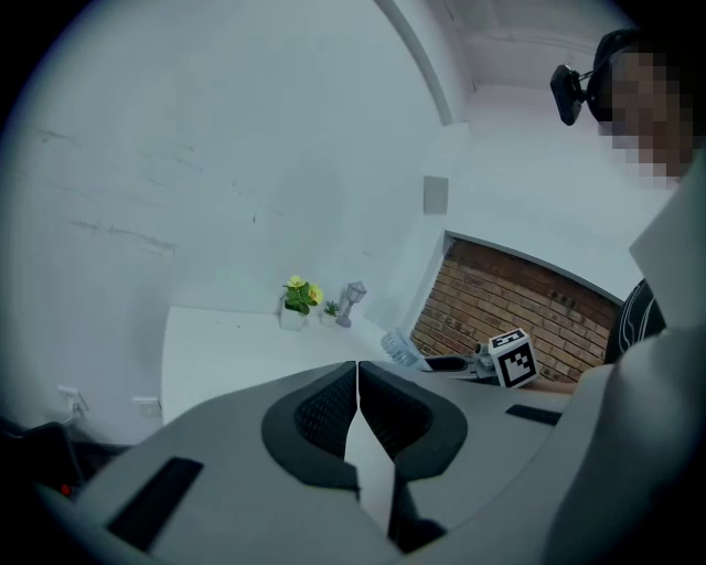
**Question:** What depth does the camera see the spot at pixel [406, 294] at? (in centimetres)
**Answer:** approx. 94.3 cm

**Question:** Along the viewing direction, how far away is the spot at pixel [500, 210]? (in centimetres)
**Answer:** approx. 71.7 cm

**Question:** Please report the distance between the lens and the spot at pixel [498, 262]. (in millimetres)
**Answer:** approx. 818 mm

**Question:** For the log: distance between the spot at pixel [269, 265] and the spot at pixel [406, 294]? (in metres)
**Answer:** approx. 0.752 m

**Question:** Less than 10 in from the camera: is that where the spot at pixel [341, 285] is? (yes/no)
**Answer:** no

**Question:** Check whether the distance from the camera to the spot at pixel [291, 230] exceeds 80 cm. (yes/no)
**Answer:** no

